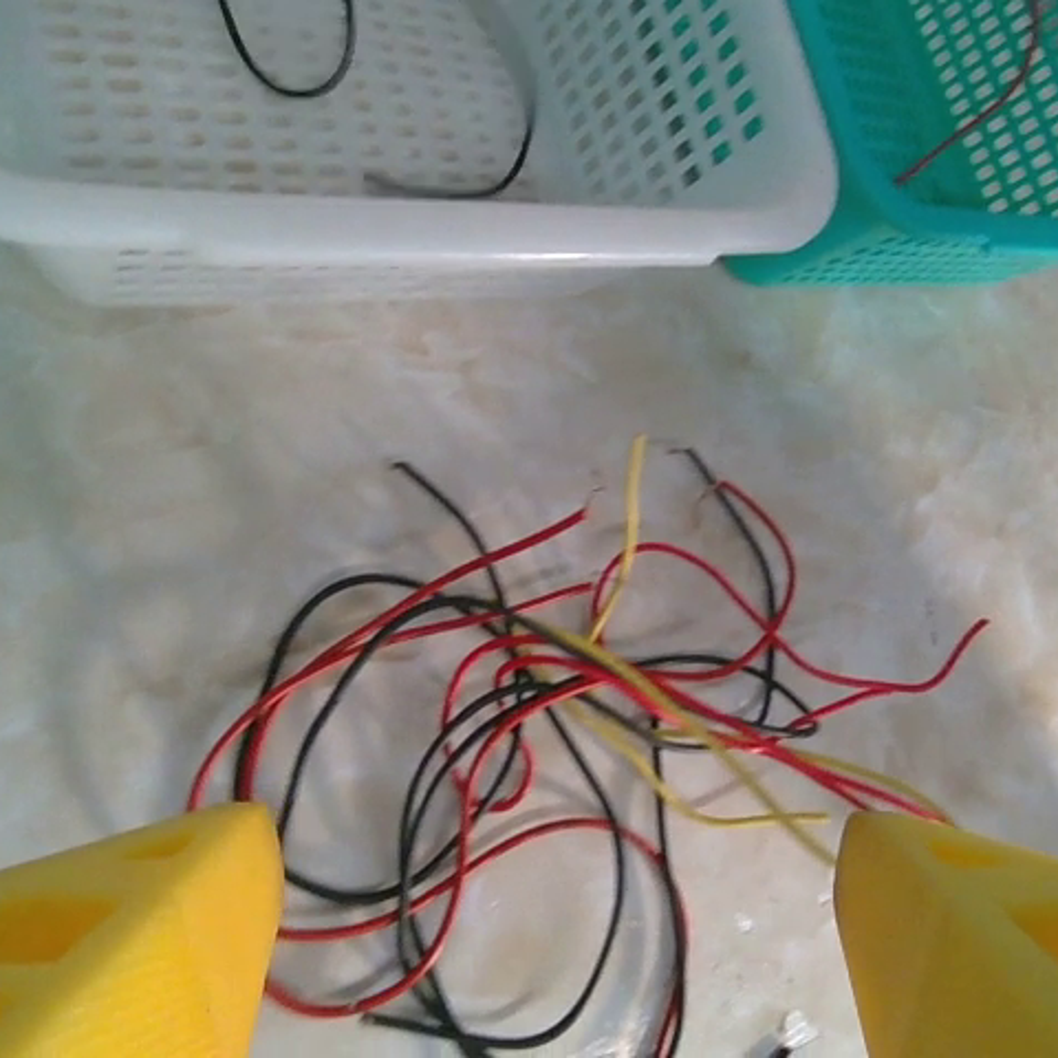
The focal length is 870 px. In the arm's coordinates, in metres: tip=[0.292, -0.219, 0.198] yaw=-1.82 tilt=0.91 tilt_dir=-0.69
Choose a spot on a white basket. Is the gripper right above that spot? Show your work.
White basket: at (98, 133)
Spot straight below the gripper: (252, 844)
Offset right in the picture ≈ -0.074 m
Offset up in the picture ≈ 0.214 m
Picture right, in the arm's axes = (cos(yaw), sin(yaw)) = (cos(-1.82), sin(-1.82)) = (-0.247, -0.969)
Picture up, in the arm's axes = (-sin(yaw), cos(yaw)) = (0.969, -0.247)
Move = offset right * picture right + offset up * picture up = -0.074 * (-0.247, -0.969) + 0.214 * (0.969, -0.247) = (0.226, 0.019) m
Target = tip + move = (0.292, -0.219) + (0.226, 0.019) = (0.518, -0.200) m
Distance to move = sqrt(0.226^2 + 0.019^2) = 0.227 m
Lined up (within 0.02 m)? 0.227 >= 0.02, so no
